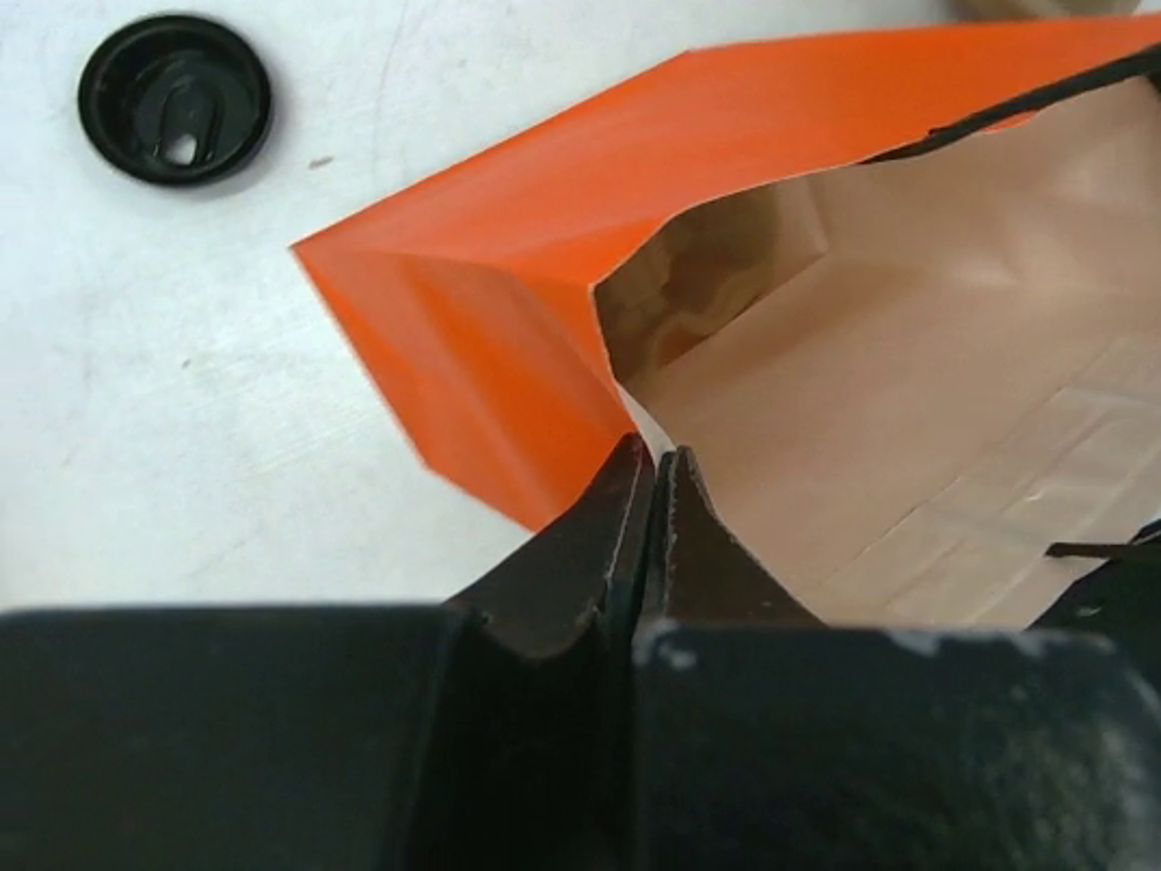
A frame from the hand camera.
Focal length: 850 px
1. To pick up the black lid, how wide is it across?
Roughly 89 mm
